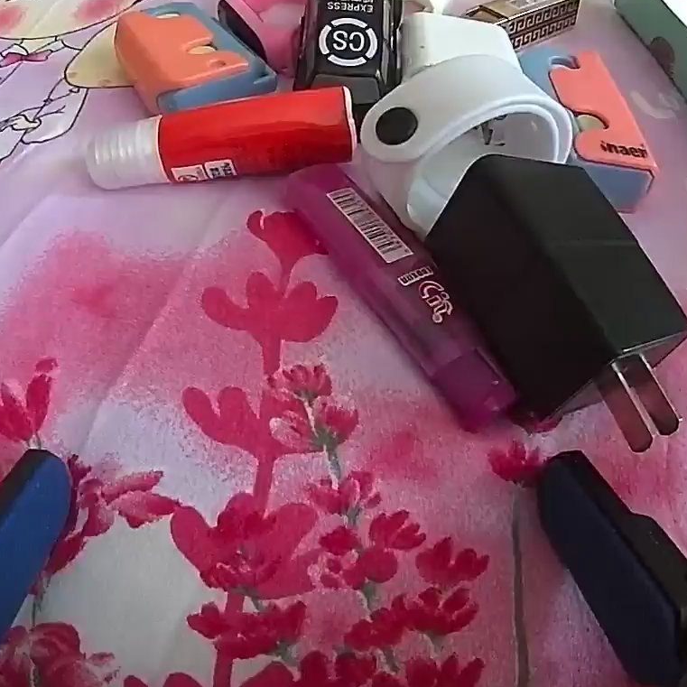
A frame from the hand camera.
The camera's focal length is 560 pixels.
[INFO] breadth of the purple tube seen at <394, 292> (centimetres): 1.8
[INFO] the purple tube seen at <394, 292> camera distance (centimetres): 12.4
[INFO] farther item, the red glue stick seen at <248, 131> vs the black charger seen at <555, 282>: red glue stick
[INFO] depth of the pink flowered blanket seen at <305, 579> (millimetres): 92
